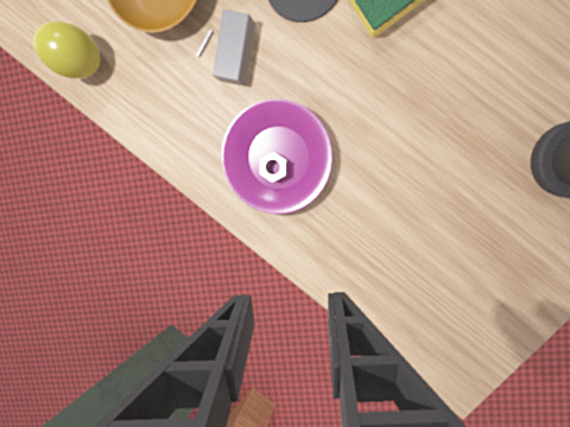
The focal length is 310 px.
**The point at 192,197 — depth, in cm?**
44.8 centimetres

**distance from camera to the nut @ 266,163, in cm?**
39.8 centimetres

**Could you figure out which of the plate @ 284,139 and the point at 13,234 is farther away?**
The point at 13,234

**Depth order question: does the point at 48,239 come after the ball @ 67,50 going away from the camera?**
Yes

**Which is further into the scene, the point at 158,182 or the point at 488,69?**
The point at 158,182

